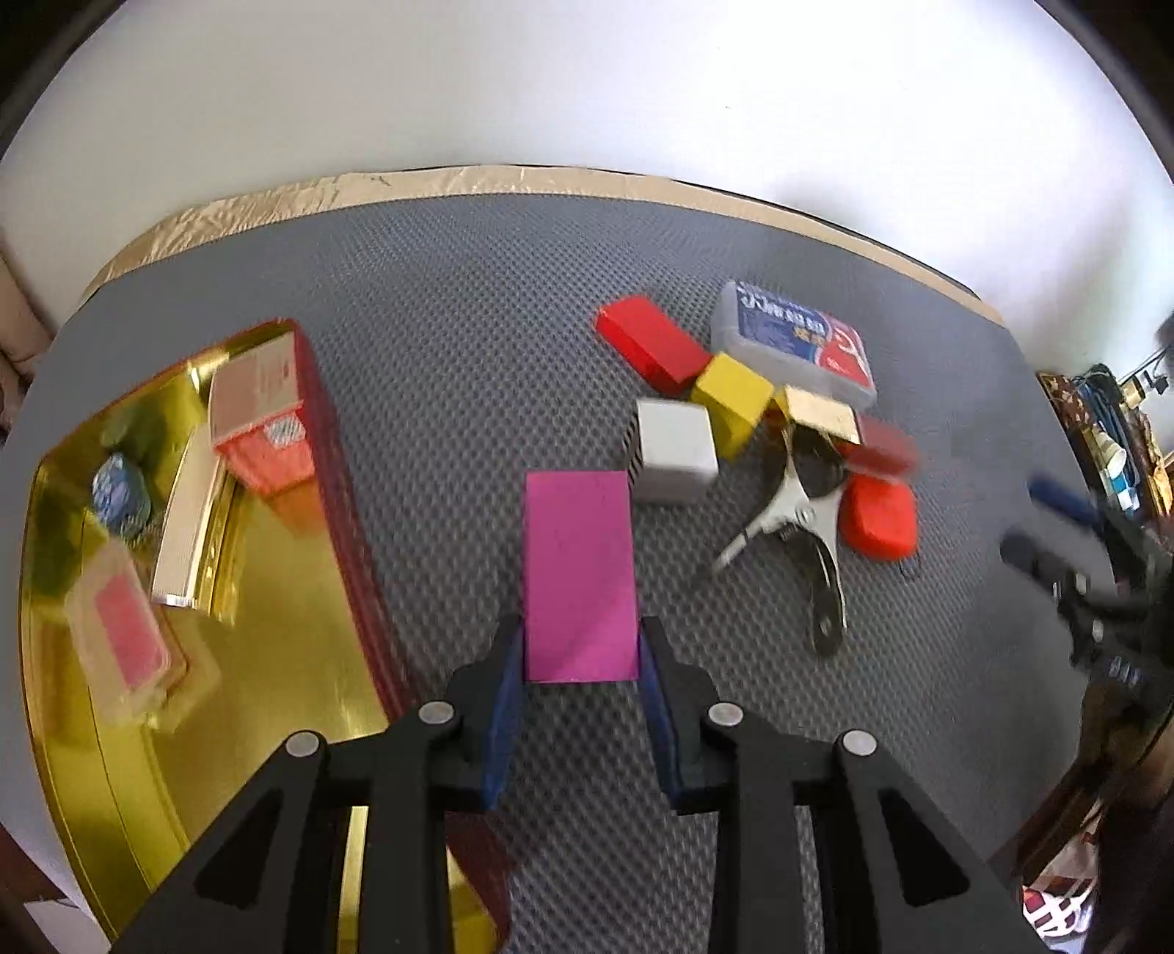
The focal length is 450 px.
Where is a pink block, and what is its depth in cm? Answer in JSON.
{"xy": [577, 548], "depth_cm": 11.9}
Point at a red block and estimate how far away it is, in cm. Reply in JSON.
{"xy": [662, 352], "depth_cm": 20.3}
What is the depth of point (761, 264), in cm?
27.8
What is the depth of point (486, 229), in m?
0.25
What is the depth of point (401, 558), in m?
0.16
